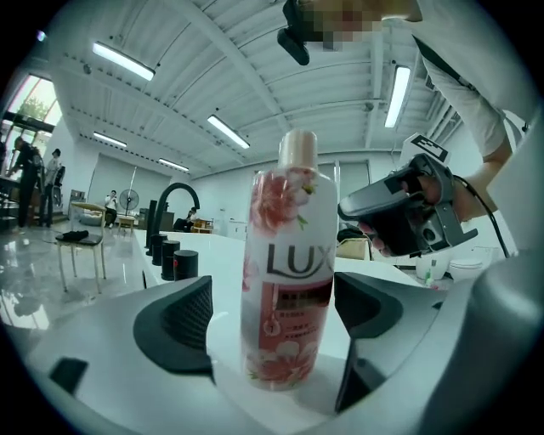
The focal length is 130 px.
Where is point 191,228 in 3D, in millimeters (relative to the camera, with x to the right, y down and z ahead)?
(-2927, 477, 4140)

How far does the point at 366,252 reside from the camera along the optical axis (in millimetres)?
1378

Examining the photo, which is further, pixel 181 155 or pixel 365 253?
pixel 181 155

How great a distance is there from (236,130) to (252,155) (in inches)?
54.37

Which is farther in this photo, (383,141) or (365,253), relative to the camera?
(383,141)

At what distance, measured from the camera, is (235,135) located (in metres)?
2.462

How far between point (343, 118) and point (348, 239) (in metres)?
2.337

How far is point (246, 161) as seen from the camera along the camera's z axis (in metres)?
4.125

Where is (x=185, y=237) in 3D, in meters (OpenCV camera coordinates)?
(-0.732, 0.182, 0.945)

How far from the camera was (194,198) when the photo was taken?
0.543 m

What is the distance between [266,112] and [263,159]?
176.8 cm

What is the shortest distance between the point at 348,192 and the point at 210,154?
14.461ft

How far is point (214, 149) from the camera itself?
11.704ft

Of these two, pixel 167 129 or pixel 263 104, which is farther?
pixel 167 129

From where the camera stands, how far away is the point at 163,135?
2.603m

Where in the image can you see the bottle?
[289, 280]

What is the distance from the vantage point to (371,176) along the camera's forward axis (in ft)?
8.856

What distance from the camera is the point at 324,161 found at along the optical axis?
324.1 centimetres
